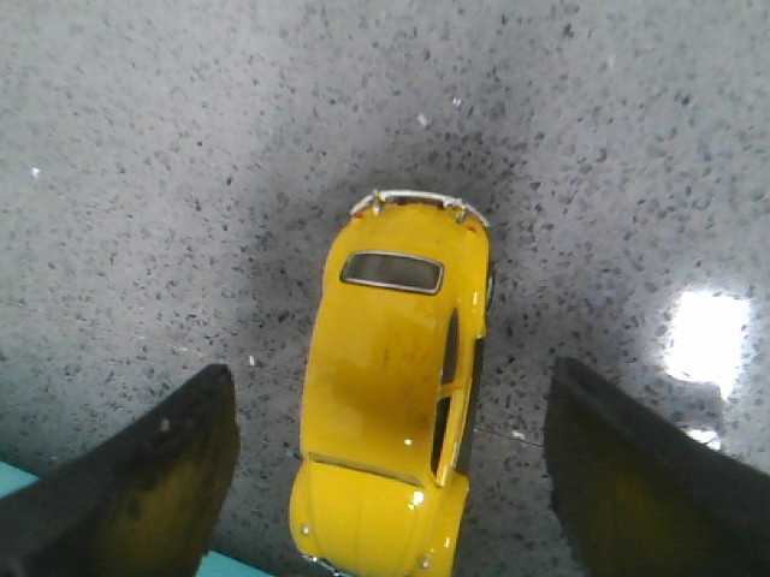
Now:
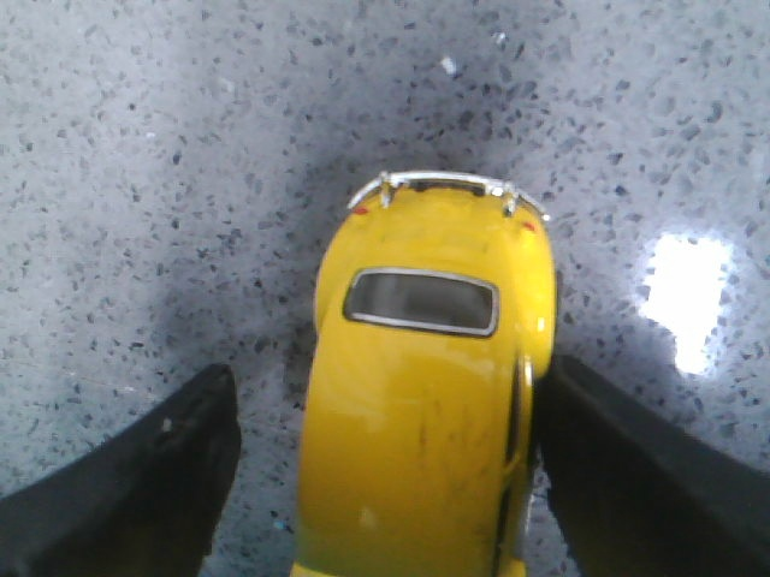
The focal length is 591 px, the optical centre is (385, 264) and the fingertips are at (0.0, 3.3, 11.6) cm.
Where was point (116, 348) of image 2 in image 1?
[176, 318]
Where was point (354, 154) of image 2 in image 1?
[355, 179]
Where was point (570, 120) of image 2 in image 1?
[504, 159]
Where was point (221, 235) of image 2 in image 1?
[258, 235]
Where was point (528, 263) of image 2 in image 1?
[469, 253]
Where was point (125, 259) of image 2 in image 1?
[187, 252]
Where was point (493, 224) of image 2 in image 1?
[447, 226]
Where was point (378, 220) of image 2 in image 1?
[369, 221]
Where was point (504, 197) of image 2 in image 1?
[456, 209]
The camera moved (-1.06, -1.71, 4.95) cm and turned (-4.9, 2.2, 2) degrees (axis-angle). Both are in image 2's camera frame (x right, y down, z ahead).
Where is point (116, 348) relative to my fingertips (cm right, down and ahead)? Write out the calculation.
In image 1: (176, 318)
Lens distortion: small
Without the rotation = (176, 318) rotated by (4.9, -2.2, -2) degrees = (152, 275)
Parallax in y = 275 − 348 = -73 px
Pixels from centre = 275 − 264 = 11 px
Depth = (focal length × move down − pixels from centre × move ahead) ÷ parallax = (591 × (-1.71) − 11 × 4.95) ÷ (-73) = (-1010.61 − 54.45) ÷ (-73) = -1065.06 ÷ (-73) = 14.6 cm
Right of the camera = (x − centre x) × depth ÷ focal length = (116 − 385) × 14.6 ÷ 591 = -6.6 cm
Down from the camera = (y − centre y) × depth ÷ focal length = (348 − 264) × 14.6 ÷ 591 = 2.1 cm
From the fingertips = (right, down, depth) − fingertips = (-6.6, 2.1, 14.6) − (0.0, 3.3, 11.6) = (-6.6, -1.2, 3.0) cm
Between the fingers? no
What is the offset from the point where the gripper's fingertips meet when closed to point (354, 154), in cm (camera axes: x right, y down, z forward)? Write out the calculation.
In image 1: (355, 179)
Lens distortion: small
Without the rotation = (355, 179) rotated by (4.9, -2.2, -2) degrees = (328, 128)
Parallax in x = 328 − 354 = -26 px
Pixels from centre = 328 − 385 = -57 px
Depth = (focal length × move right − pixels from centre × move ahead) ÷ parallax = (591 × (-1.06) − (-57) × 4.95) ÷ (-26) = (-626.46 − (-282.15)) ÷ (-26) = -344.31 ÷ (-26) = 13.2 cm
Right of the camera = (x − centre x) × depth ÷ focal length = (354 − 385) × 13.2 ÷ 591 = -0.7 cm
Down from the camera = (y − centre y) × depth ÷ focal length = (154 − 264) × 13.2 ÷ 591 = -2.5 cm
From the fingertips = (right, down, depth) − fingertips = (-0.7, -2.5, 13.2) − (0.0, 3.3, 11.6) = (-0.7, -5.8, 1.6) cm
Between the fingers? no
